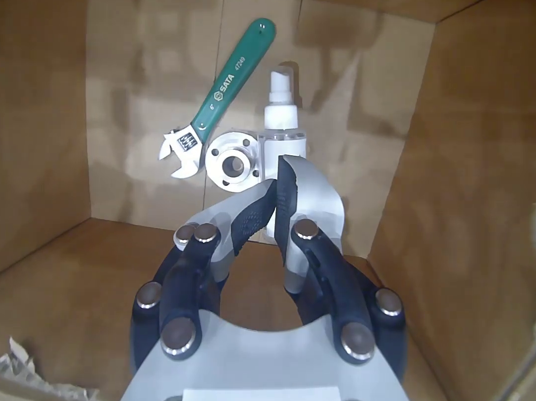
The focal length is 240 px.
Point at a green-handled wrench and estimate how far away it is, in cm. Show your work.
Position in the image: (223, 86)
Edge pixels: (179, 159), (257, 19)
Apparent size = √((257 − 179)² + (159 − 19)²) = 160 px
Physical size ≈ 13.6 cm
Depth = focal length × physical size ÷ apparent size = 240 × 13.6 ÷ 160 = 20.4 cm
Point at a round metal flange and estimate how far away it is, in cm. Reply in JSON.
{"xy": [234, 164], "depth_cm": 22.1}
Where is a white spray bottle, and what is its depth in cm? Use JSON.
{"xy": [283, 120], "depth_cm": 17.9}
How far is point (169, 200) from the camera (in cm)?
23.3
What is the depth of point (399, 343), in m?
0.06
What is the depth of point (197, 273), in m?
0.07
